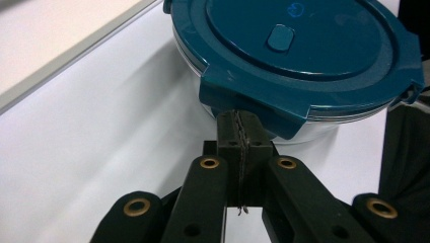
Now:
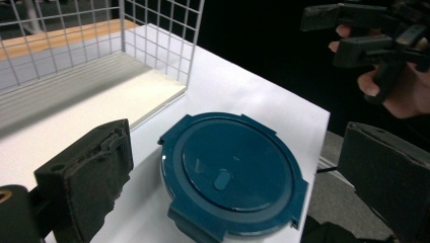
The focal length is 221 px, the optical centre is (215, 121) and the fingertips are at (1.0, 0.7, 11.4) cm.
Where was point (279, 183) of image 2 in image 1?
[371, 39]
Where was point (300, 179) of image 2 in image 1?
[404, 32]
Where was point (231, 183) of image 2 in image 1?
[296, 42]
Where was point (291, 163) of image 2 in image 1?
[382, 14]
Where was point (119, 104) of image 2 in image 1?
out of view
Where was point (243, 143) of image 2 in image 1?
out of view
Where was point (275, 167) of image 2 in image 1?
[358, 21]
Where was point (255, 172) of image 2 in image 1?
[329, 26]
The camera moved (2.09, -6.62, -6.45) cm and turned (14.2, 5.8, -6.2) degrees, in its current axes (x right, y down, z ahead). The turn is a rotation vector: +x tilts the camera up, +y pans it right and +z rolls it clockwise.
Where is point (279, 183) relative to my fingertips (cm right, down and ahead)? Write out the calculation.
Match in image 1: (371, 39)
Lens distortion: small
With the camera's turn undone = (371, 39) rotated by (-14.2, -5.8, 6.2) degrees = (338, 114)
Parallax in y = 114 − 183 = -69 px
Pixels from centre = 114 − 121 = -7 px
Depth = (focal length × move down − pixels from centre × move ahead) ÷ parallax = (221 × (-6.62) − (-7) × (-6.45)) ÷ (-69) = (-1463.02 − 45.15) ÷ (-69) = -1508.17 ÷ (-69) = 21.9 cm
Right of the camera = (x − centre x) × depth ÷ focal length = (279 − 215) × 21.9 ÷ 221 = 6.3 cm
Down from the camera = (y − centre y) × depth ÷ focal length = (183 − 121) × 21.9 ÷ 221 = 6.1 cm
From the fingertips = (right, down, depth) − fingertips = (6.3, 6.1, 21.9) − (1.0, 0.7, 11.4) = (5.3, 5.4, 10.5) cm
Between the fingers? no
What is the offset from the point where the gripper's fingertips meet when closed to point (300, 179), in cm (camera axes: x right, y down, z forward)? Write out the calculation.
Match in image 1: (404, 32)
Lens distortion: small
With the camera's turn undone = (404, 32) rotated by (-14.2, -5.8, 6.2) degrees = (365, 112)
Parallax in y = 112 − 179 = -67 px
Pixels from centre = 112 − 121 = -9 px
Depth = (focal length × move down − pixels from centre × move ahead) ÷ parallax = (221 × (-6.62) − (-9) × (-6.45)) ÷ (-67) = (-1463.02 − 58.05) ÷ (-67) = -1521.07 ÷ (-67) = 22.7 cm
Right of the camera = (x − centre x) × depth ÷ focal length = (300 − 215) × 22.7 ÷ 221 = 8.7 cm
Down from the camera = (y − centre y) × depth ÷ focal length = (179 − 121) × 22.7 ÷ 221 = 6.0 cm
From the fingertips = (right, down, depth) − fingertips = (8.7, 6.0, 22.7) − (1.0, 0.7, 11.4) = (7.7, 5.3, 11.3) cm
Between the fingers? no
